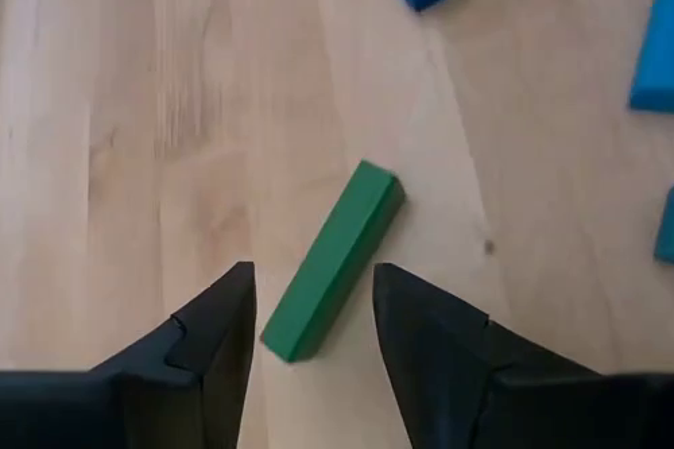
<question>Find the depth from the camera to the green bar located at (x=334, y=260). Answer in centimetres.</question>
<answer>Approximately 15 centimetres.</answer>
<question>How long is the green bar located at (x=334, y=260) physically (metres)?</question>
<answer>close to 0.07 metres</answer>
